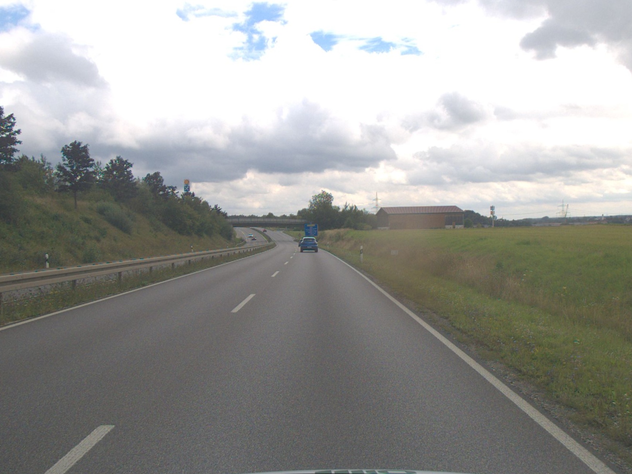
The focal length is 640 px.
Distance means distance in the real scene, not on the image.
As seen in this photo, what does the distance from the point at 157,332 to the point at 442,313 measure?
18.8ft

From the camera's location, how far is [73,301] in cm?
1576

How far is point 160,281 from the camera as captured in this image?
76.7 ft

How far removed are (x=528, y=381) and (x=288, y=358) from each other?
9.59 feet

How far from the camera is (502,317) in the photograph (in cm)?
1288

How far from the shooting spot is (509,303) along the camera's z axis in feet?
52.7

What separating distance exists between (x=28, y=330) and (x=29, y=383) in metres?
4.28

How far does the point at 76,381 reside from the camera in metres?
6.85

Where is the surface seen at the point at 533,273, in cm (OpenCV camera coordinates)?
(688, 111, 1996)

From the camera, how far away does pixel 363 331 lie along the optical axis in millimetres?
10338

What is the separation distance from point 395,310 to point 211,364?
631cm

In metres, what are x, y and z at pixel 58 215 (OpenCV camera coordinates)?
(-24.48, -1.97, 61.31)

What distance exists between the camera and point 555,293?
16879mm

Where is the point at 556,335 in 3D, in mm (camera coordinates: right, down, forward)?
(4026, 1564, 10571)

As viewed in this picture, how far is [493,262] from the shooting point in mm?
24802

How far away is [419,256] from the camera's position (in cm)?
3842

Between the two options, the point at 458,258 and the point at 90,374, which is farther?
the point at 458,258

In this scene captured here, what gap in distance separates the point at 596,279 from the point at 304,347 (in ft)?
34.7

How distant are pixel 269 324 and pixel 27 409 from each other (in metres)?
5.69

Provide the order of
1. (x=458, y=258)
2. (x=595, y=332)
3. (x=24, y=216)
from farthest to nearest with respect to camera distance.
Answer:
(x=24, y=216) > (x=458, y=258) > (x=595, y=332)

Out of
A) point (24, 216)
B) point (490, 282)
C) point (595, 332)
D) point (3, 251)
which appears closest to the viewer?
point (595, 332)

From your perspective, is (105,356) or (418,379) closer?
(418,379)

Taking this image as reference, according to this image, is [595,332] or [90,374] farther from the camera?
[595,332]
